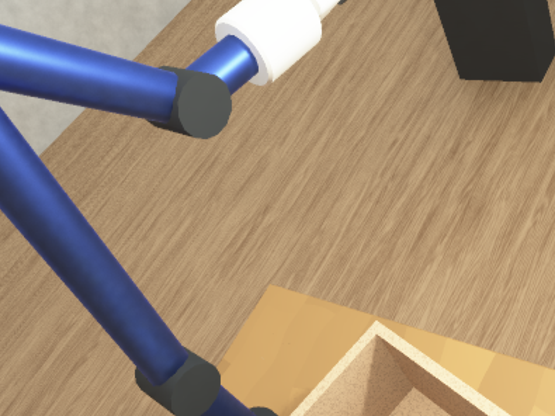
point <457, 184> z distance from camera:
1.69 metres
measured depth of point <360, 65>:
2.26 metres
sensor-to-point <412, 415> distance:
0.67 metres
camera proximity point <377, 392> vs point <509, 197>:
point <377, 392>
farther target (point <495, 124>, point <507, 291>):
point <495, 124>
